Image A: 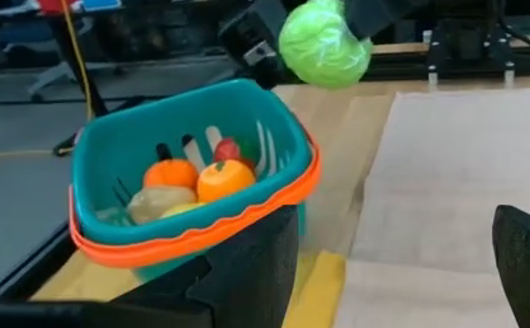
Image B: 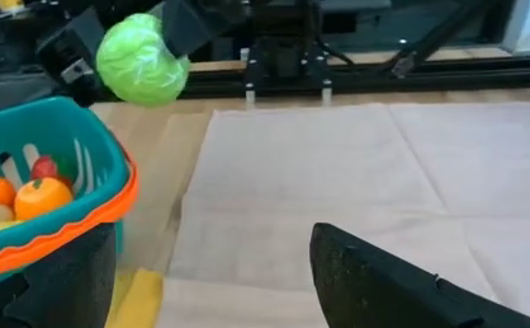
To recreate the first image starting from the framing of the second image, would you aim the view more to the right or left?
left

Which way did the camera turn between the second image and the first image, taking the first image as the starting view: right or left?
right

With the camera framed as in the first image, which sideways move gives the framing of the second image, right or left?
right

